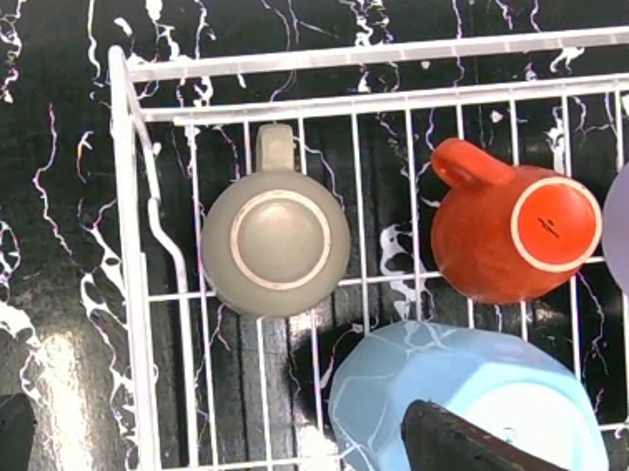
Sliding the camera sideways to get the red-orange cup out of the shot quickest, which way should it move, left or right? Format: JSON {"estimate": "left"}
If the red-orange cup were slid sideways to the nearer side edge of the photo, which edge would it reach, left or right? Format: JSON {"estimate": "right"}
